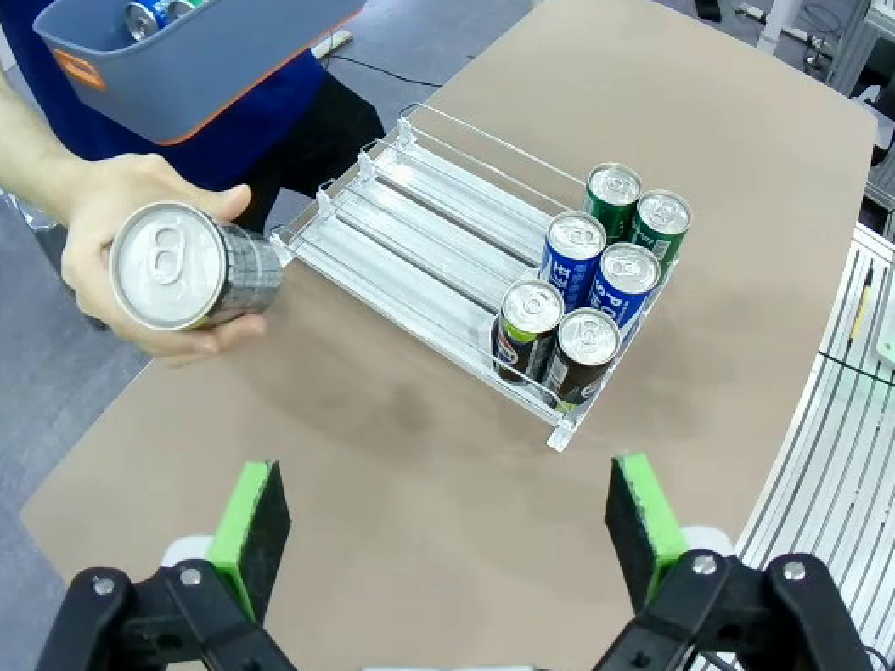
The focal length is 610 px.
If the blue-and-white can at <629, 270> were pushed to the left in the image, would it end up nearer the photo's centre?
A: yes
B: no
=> A
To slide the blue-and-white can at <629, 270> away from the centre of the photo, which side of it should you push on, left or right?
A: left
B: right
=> A
